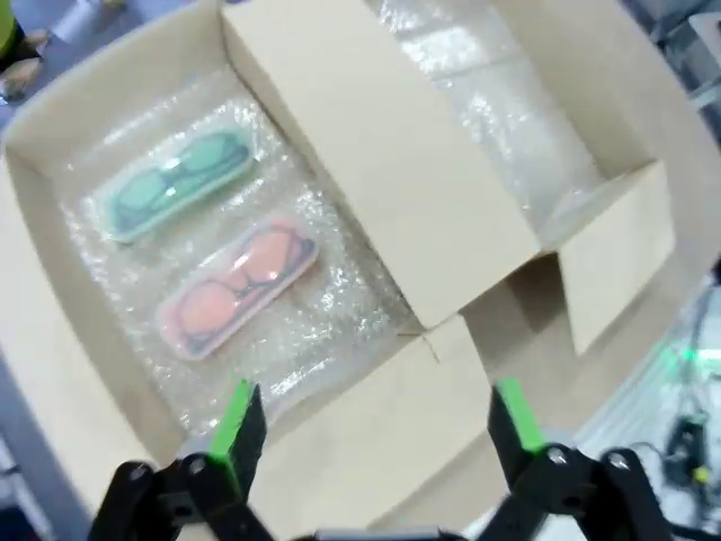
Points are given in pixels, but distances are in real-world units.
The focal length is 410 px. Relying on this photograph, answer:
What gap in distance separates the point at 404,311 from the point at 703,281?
54.2cm

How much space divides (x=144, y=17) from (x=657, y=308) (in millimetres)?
1974

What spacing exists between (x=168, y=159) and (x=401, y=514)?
436mm

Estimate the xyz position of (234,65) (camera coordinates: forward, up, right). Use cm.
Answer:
(40.6, 23.8, -14.2)

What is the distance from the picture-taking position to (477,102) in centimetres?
45.7

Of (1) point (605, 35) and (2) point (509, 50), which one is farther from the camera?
(1) point (605, 35)

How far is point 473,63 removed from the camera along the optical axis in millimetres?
465

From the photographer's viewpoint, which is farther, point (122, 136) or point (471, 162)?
point (122, 136)

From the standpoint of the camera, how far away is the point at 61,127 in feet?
1.07

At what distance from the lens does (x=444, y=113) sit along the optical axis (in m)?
0.34

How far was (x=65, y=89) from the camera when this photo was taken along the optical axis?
0.29 meters

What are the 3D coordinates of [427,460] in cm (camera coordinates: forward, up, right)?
(31.7, -15.5, 5.7)

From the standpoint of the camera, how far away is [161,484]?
0.09 meters

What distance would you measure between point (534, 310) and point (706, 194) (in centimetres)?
51.2

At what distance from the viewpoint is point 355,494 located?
11.74 inches

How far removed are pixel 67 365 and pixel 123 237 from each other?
0.14 meters

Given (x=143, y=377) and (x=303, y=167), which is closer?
(x=143, y=377)

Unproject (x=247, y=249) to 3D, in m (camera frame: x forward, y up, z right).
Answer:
(0.382, 0.026, -0.108)

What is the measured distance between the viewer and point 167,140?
0.38 metres

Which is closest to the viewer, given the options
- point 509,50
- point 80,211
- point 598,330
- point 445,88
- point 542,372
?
point 80,211

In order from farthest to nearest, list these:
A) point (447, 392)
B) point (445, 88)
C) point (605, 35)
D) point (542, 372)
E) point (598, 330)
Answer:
point (605, 35) → point (445, 88) → point (542, 372) → point (598, 330) → point (447, 392)

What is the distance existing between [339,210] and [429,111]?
0.420 feet

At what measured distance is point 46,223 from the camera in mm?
327
